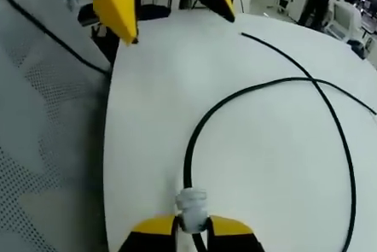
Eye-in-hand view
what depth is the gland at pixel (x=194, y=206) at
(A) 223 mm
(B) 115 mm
B
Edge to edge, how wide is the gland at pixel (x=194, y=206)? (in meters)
0.019 m
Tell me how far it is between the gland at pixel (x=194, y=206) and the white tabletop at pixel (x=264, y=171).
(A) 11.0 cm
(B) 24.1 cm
A
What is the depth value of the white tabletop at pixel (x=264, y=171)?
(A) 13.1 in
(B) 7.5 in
B
